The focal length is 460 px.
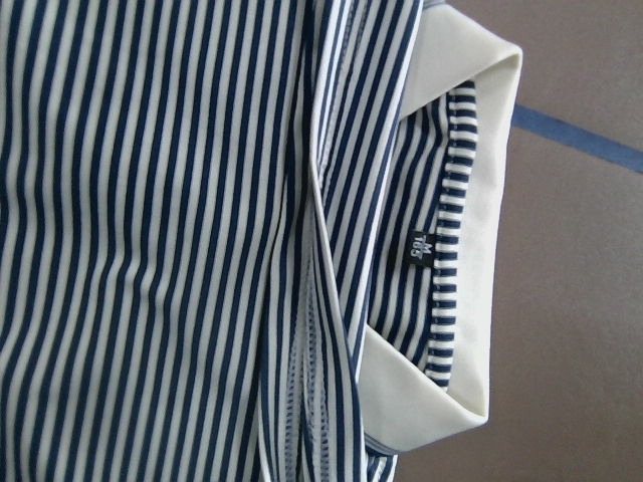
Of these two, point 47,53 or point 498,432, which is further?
point 498,432

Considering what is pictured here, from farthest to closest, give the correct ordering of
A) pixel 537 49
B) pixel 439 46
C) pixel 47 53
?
pixel 537 49 → pixel 439 46 → pixel 47 53

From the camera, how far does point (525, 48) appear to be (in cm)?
20.9

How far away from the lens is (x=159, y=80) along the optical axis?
169mm

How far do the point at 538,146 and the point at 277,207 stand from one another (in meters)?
0.125

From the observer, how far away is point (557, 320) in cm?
22.1

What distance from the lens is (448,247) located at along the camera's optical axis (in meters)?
0.193

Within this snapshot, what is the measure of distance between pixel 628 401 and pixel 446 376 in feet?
0.367

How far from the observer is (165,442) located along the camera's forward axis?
0.176m

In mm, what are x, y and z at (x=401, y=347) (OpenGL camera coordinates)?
(33, -46, -195)

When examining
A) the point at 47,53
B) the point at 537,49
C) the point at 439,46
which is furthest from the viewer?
the point at 537,49

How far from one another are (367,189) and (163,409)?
11.4 centimetres

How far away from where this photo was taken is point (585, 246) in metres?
0.222

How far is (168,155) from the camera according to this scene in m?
0.170

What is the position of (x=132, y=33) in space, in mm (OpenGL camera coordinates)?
(-69, 74, -167)

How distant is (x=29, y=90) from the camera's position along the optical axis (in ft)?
0.522

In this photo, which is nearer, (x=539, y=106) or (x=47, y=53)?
(x=47, y=53)

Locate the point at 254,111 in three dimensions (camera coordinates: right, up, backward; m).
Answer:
(-0.026, 0.048, -0.175)

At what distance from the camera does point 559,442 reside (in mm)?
225

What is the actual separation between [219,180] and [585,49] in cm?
18.0

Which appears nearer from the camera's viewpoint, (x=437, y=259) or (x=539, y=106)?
(x=437, y=259)

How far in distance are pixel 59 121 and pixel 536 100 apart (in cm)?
19.7

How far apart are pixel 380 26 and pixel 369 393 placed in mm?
144
